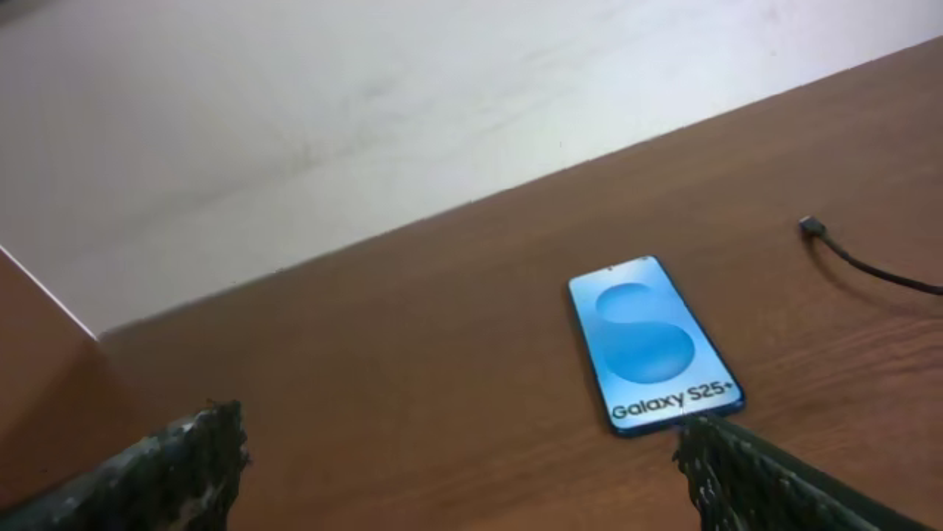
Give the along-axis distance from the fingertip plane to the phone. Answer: about 15.5 cm
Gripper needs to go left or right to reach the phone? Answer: right
